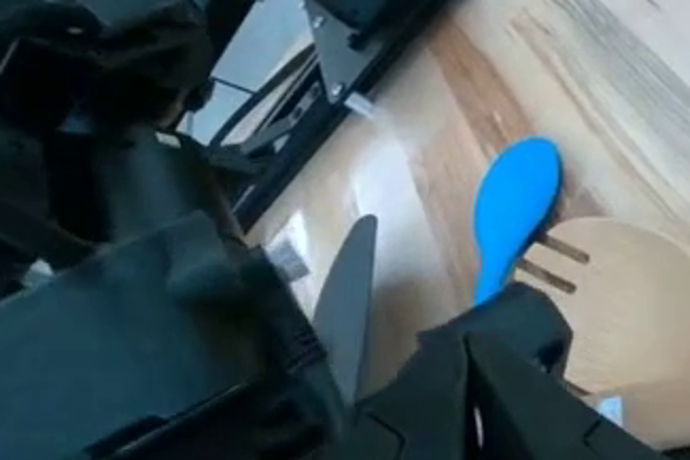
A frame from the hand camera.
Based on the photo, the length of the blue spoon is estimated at 6.6 cm.
